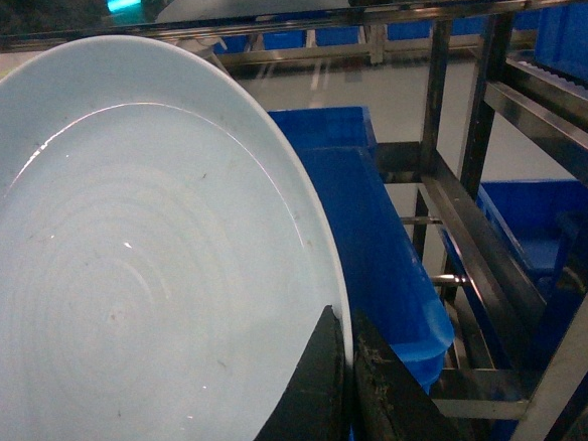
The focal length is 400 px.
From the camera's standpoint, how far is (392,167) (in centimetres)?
107.8

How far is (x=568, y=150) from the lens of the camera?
556mm

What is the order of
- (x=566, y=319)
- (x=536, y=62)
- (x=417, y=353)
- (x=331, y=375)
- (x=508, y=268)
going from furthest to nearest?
(x=536, y=62), (x=508, y=268), (x=566, y=319), (x=417, y=353), (x=331, y=375)

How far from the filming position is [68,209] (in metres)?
0.142

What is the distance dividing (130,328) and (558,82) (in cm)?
85.9

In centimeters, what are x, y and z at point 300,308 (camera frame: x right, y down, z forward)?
(0.2, 2.2, 10.1)

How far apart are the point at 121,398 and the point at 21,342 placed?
0.155ft

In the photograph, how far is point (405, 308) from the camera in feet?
1.103

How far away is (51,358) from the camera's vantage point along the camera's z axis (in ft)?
0.445

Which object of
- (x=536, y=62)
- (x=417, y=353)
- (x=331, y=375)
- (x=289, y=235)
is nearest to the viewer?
(x=331, y=375)

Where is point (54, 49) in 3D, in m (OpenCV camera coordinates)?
(-0.073, -0.052, 0.126)

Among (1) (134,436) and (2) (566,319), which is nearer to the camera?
(1) (134,436)

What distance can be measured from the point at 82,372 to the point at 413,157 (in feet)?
3.375

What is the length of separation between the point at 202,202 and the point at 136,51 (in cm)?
4.6

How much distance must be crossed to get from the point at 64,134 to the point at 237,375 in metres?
0.103

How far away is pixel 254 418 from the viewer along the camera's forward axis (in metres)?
0.105

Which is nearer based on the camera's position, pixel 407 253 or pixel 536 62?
pixel 407 253

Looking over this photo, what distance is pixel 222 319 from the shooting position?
4.51 inches

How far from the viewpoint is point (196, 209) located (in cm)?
12.2

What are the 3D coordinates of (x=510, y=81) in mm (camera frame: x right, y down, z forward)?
(475, -306, 875)

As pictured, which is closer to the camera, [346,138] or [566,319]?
[566,319]

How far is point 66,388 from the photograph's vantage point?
132 millimetres
